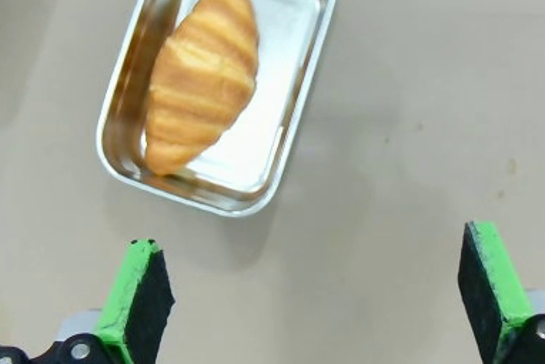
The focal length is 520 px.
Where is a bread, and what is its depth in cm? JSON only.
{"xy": [204, 70], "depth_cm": 33.6}
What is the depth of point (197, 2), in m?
0.361
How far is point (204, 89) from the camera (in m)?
0.339
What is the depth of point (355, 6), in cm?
38.4
